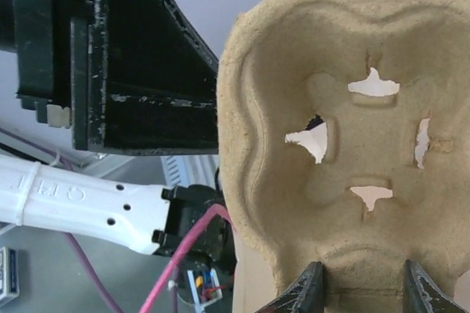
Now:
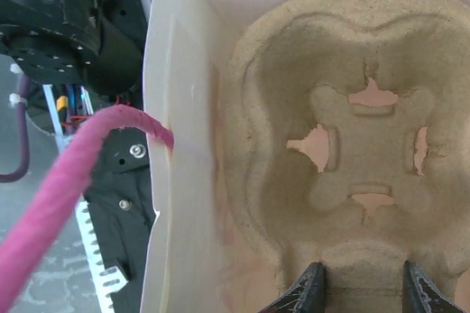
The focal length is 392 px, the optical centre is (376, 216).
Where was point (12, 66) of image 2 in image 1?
[169, 262]
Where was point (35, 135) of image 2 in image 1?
[182, 308]
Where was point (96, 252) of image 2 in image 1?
out of view
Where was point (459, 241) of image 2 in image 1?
moved
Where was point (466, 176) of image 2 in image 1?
moved
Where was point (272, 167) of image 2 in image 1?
moved
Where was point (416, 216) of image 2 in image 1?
moved
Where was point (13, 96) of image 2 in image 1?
[169, 282]
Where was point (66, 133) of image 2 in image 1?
[200, 302]
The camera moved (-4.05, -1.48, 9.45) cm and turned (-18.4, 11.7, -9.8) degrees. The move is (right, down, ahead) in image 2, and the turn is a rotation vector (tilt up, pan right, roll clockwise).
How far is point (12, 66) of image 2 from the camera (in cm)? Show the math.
In image 1: (169, 262)
Lens distortion: too large to triangulate
Depth ≈ 38.1 cm
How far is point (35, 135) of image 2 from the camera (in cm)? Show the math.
In image 1: (182, 308)
Lens distortion: too large to triangulate
Depth ≈ 38.3 cm
